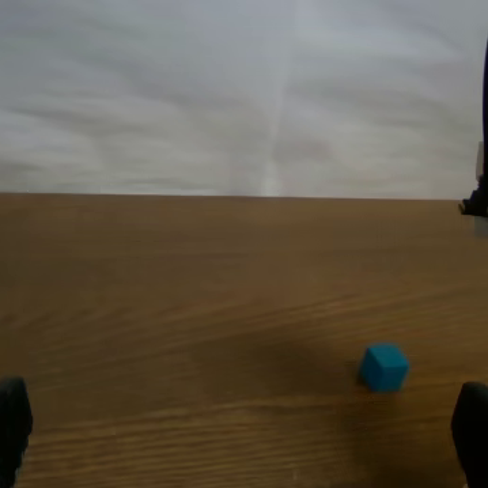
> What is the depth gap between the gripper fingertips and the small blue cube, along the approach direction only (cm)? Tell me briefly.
20.5 cm or so.
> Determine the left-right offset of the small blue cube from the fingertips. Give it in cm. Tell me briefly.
Should be 10.5 cm right.
